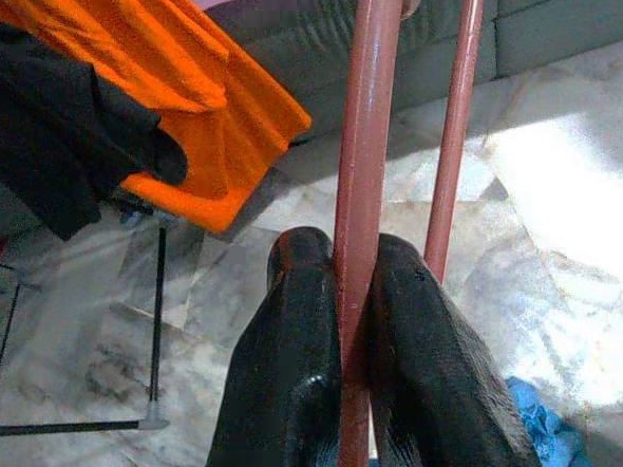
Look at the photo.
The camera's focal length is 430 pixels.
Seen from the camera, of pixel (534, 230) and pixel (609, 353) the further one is pixel (534, 230).
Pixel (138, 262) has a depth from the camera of 1.18m.
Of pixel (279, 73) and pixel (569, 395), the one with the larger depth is pixel (279, 73).
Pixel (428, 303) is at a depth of 0.07m.
